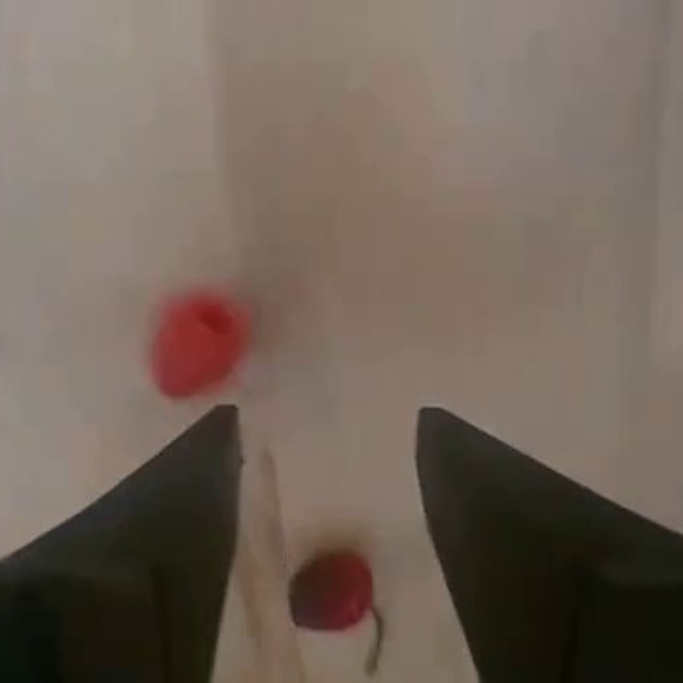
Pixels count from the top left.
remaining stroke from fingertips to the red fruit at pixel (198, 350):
4 centimetres.
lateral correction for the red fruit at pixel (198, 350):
Left.
